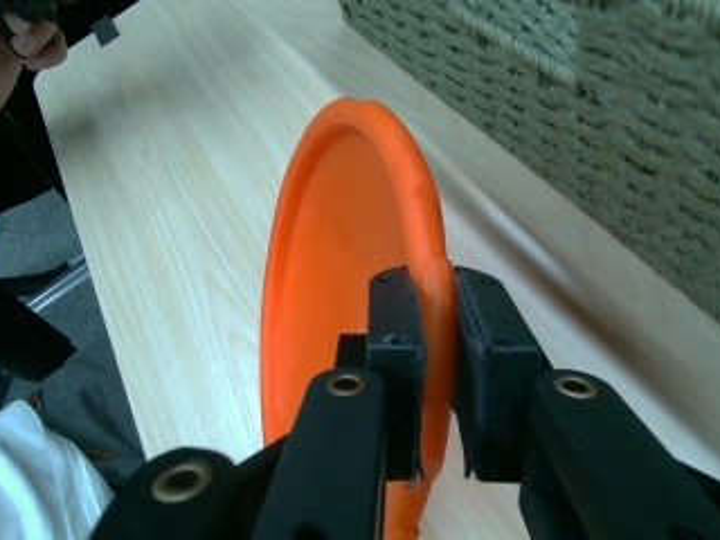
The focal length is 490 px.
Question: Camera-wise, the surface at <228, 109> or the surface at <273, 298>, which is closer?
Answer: The surface at <273, 298>

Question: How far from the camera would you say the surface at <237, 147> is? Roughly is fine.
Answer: About 35 centimeters

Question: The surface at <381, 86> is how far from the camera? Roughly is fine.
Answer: About 32 centimeters

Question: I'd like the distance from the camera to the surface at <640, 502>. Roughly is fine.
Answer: About 5 centimeters

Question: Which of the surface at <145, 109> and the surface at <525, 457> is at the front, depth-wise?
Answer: The surface at <525, 457>

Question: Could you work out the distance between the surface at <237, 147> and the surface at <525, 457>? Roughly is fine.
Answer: About 32 centimeters

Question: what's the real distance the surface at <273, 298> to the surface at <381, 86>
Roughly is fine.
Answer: About 17 centimeters

